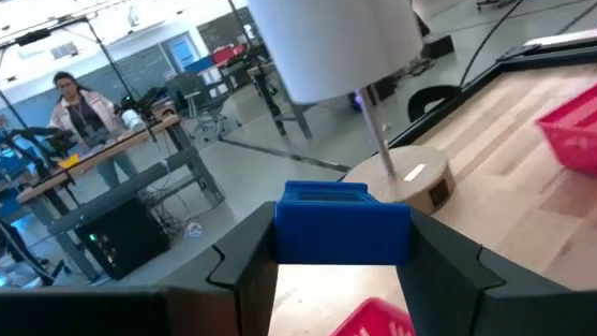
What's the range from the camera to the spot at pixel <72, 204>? Depth: 2.77 metres.
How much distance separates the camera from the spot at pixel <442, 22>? Looks like 4.25 metres.
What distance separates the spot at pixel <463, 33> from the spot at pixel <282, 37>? It's about 4.53 metres.
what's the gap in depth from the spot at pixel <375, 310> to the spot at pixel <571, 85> About 0.27 metres.
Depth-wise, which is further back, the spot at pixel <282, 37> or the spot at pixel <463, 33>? The spot at pixel <463, 33> is further away.
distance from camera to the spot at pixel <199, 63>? Roughly 3.75 metres from the viewpoint.
